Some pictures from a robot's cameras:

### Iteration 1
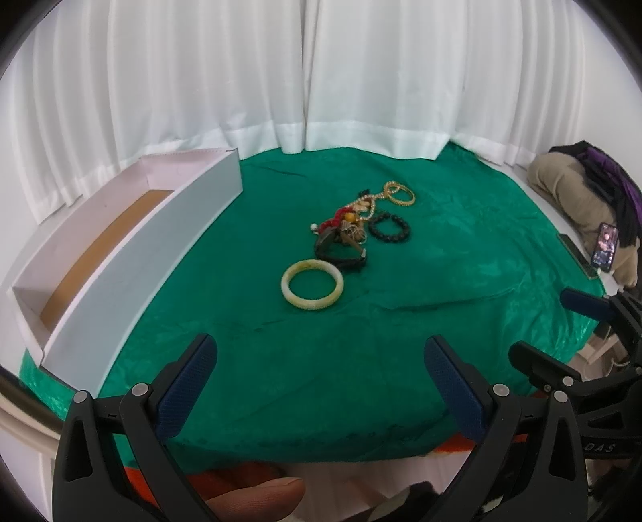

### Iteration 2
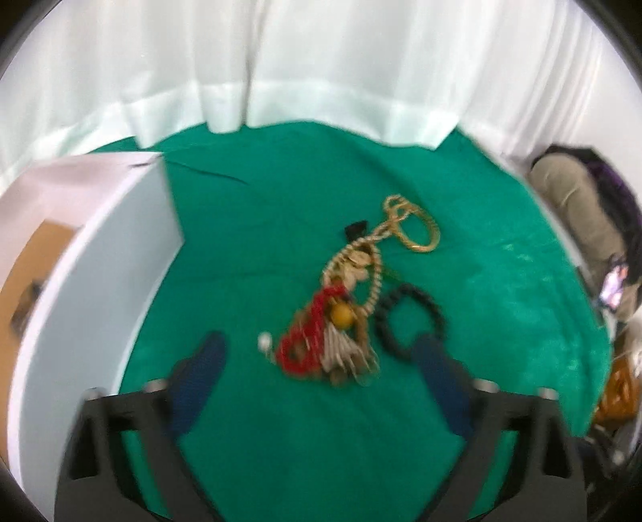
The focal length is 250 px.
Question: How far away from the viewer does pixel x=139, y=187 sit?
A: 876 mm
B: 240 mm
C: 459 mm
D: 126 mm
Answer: D

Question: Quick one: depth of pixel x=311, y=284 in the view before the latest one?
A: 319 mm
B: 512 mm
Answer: A

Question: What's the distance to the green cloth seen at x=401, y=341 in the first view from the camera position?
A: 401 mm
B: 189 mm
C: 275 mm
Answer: C

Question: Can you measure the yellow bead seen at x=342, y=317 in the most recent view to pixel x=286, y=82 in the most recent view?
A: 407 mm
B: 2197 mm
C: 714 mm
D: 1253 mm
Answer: A

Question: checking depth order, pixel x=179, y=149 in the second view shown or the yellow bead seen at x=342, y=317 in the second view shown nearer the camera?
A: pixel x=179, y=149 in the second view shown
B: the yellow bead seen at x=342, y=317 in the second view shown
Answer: B

